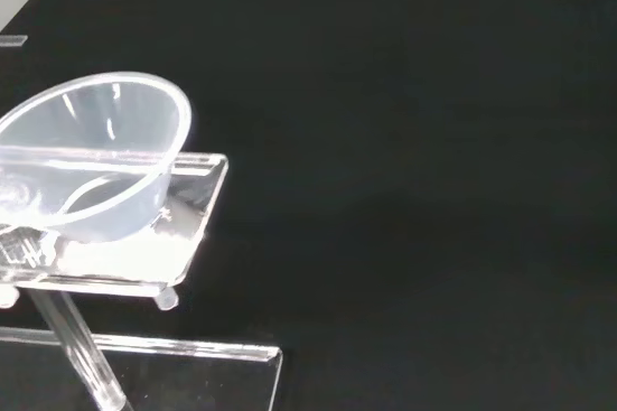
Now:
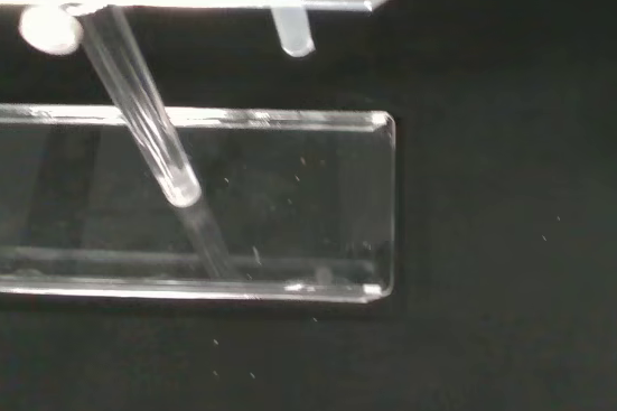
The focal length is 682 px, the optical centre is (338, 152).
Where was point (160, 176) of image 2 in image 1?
[93, 391]
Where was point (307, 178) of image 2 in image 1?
[208, 397]
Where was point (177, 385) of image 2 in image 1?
out of view
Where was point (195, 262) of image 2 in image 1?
out of view
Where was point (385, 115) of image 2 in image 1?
[277, 350]
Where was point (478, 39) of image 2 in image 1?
[362, 290]
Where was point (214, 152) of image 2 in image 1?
[144, 372]
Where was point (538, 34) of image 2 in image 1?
[407, 288]
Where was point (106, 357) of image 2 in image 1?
out of view
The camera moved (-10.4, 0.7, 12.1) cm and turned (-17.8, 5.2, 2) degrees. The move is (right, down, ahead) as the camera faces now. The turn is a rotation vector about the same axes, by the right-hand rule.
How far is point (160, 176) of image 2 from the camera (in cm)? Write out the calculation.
Match in image 1: (93, 391)
Lens distortion: small
Without the rotation = (93, 391) rotated by (17.8, -5.2, -2) degrees = (42, 183)
Shift in x = 42 - 160 = -118 px
Pixels from centre = 42 - 338 = -296 px
Depth = (focal length * move right - pixels from centre * move ahead) / shift = (682 * (-10.4) - (-296) * 12.1) / (-118) = (-7092.8 - (-3581.6)) / (-118) = -3511.2 / (-118) = 29.8 cm
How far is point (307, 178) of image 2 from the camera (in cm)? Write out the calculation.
Match in image 1: (208, 397)
Lens distortion: small
Without the rotation = (208, 397) rotated by (17.8, -5.2, -2) degrees = (157, 183)
Shift in x = 157 - 307 = -150 px
Pixels from centre = 157 - 338 = -181 px
Depth = (focal length * move right - pixels from centre * move ahead) / shift = (682 * (-10.4) - (-181) * 12.1) / (-150) = (-7092.8 - (-2190.1)) / (-150) = -4902.7 / (-150) = 32.7 cm
